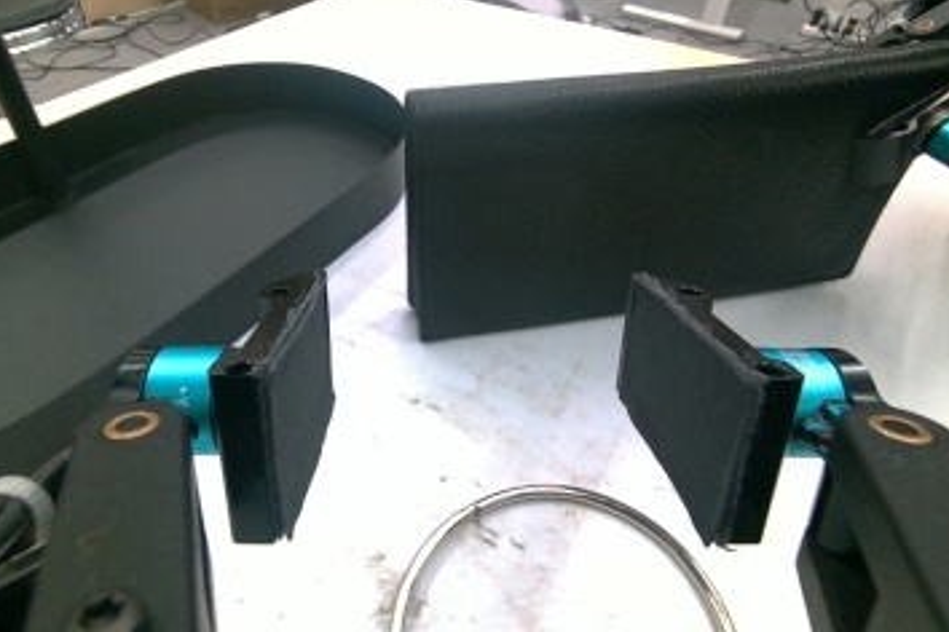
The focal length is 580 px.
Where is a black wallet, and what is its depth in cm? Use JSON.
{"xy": [709, 175], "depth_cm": 20.0}
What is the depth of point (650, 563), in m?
0.163
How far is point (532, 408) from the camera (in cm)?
20.2
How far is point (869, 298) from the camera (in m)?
0.245
